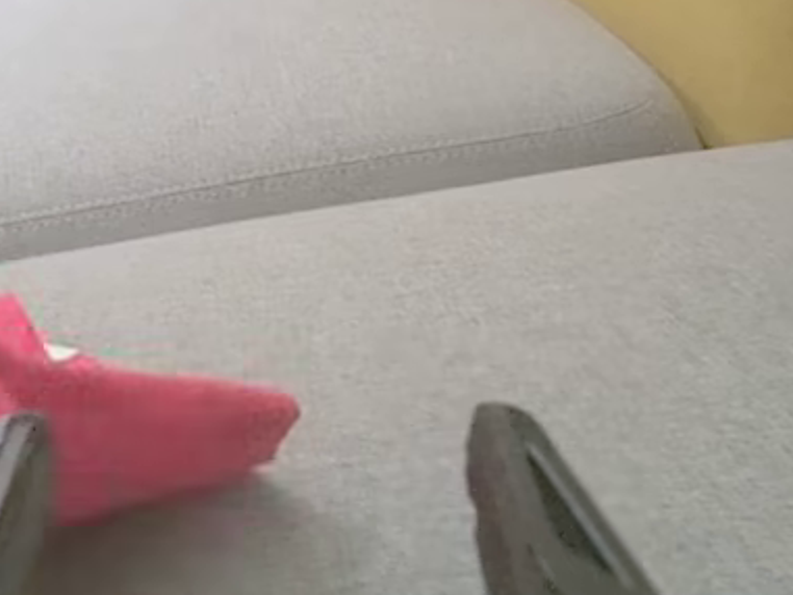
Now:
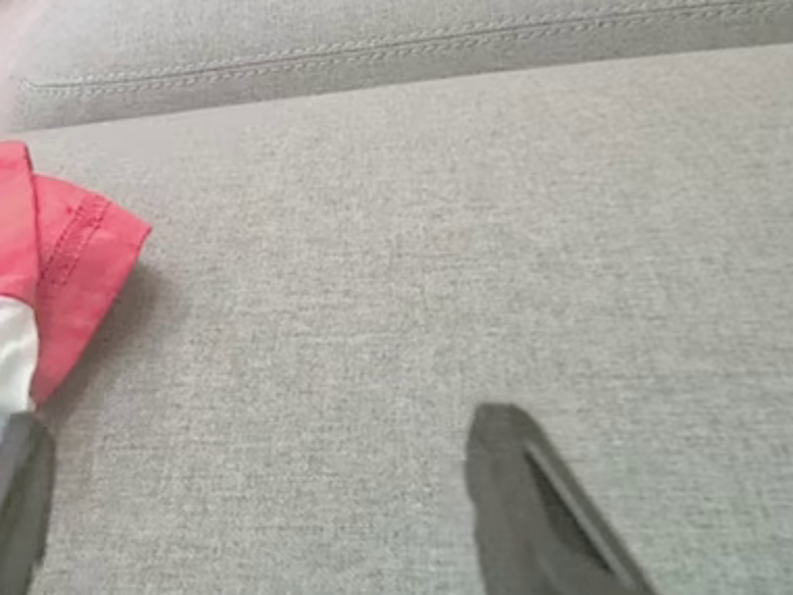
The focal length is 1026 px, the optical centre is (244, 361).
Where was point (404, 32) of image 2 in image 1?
[169, 185]
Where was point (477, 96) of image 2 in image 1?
[203, 248]
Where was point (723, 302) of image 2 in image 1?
[353, 410]
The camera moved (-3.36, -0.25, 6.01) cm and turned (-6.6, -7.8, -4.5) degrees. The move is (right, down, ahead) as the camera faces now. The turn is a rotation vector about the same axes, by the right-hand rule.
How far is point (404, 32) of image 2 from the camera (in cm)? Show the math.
Match in image 1: (169, 185)
Lens distortion: small
Without the rotation = (169, 185) rotated by (6.6, 7.8, 4.5) degrees = (328, 60)
Parallax in x = 328 - 404 = -76 px
Pixels from centre = 328 - 244 = 84 px
Depth = (focal length * move right - pixels from centre * move ahead) / parallax = (1026 * (-3.36) - 84 * 6.01) / (-76) = (-3447.36 - 504.84) / (-76) = -3952.2 / (-76) = 52.0 cm
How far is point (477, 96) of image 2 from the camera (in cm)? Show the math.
Match in image 1: (203, 248)
Lens distortion: small
Without the rotation = (203, 248) rotated by (6.6, 7.8, 4.5) degrees = (358, 128)
Parallax in x = 358 - 477 = -119 px
Pixels from centre = 358 - 244 = 114 px
Depth = (focal length * move right - pixels from centre * move ahead) / parallax = (1026 * (-3.36) - 114 * 6.01) / (-119) = (-3447.36 - 685.14) / (-119) = -4132.5 / (-119) = 34.7 cm
